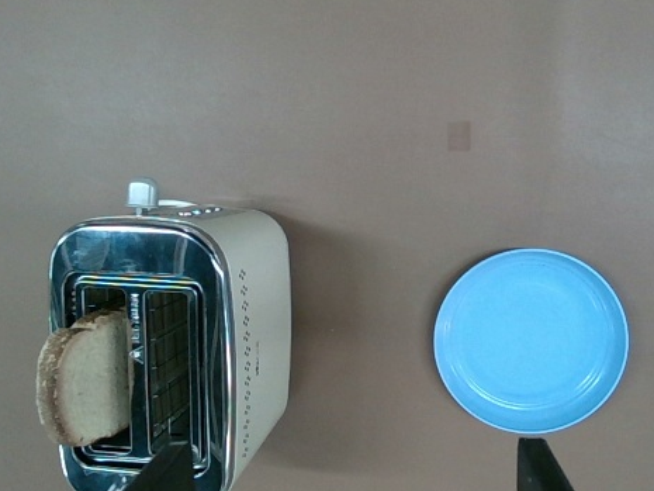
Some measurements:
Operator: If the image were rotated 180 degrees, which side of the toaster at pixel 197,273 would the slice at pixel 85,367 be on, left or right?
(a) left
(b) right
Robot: b
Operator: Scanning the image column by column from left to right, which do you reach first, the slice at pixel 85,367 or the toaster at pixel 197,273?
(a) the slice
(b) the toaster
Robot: a
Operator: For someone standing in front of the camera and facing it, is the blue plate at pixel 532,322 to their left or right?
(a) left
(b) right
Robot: a
